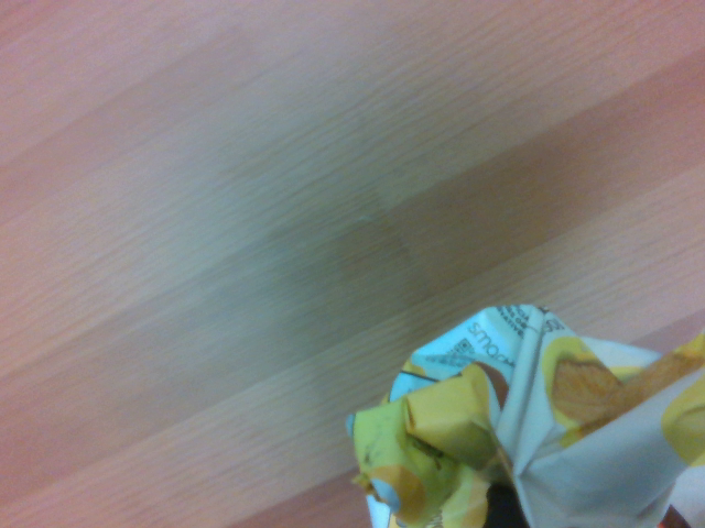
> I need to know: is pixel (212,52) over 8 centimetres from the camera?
yes
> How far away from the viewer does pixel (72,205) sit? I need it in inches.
7.7 inches
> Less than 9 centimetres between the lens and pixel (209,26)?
no
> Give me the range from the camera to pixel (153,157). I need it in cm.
19.1 centimetres
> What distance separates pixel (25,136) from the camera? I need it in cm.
19.3 centimetres
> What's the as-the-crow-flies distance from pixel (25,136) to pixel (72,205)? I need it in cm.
2.3 centimetres
